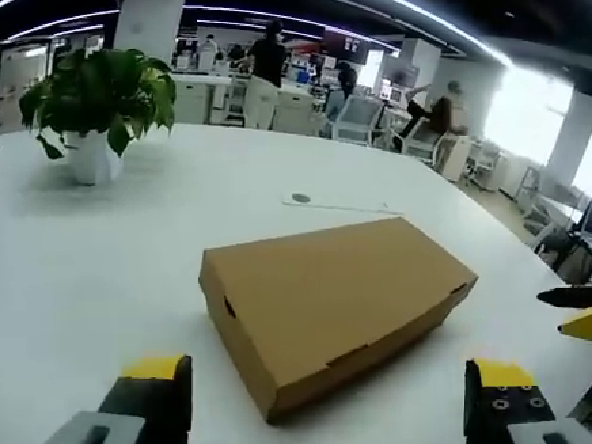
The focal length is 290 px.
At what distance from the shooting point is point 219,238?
0.448 m

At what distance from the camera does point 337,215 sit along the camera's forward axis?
588 mm

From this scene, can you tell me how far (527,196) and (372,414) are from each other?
4.604 metres

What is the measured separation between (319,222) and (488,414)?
0.498m

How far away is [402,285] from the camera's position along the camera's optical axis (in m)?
0.278

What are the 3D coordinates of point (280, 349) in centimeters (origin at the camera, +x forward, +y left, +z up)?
(19.2, 1.3, -9.2)

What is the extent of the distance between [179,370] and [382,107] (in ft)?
9.592

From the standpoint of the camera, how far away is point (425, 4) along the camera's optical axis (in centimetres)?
295.5

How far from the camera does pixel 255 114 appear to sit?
8.814ft

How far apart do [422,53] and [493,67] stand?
1402mm

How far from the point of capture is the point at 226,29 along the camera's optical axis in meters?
5.004

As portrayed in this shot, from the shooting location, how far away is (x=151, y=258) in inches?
14.79

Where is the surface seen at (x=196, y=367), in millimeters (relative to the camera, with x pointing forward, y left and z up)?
(253, 106, -146)

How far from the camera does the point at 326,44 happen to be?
8.803 feet

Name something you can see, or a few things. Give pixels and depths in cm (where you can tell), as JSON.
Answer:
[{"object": "shoe box", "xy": [337, 303], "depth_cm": 24.3}, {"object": "tabletop", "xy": [4, 323]}, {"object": "potted plant", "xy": [93, 113]}]

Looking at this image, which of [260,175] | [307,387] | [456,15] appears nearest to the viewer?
[307,387]

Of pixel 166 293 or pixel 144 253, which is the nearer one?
pixel 166 293

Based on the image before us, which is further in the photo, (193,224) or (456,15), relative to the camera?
(456,15)
